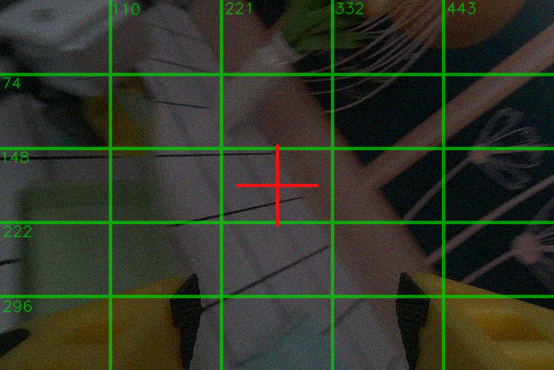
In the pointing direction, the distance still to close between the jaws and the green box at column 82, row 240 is 7.6 inches.
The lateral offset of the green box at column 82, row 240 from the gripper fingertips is 7.7 inches left.
